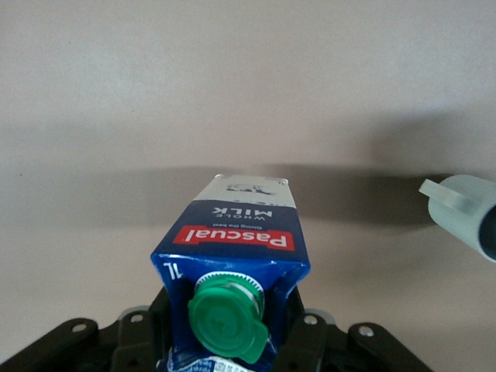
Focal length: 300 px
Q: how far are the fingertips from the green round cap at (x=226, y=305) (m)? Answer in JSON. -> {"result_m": 0.046}
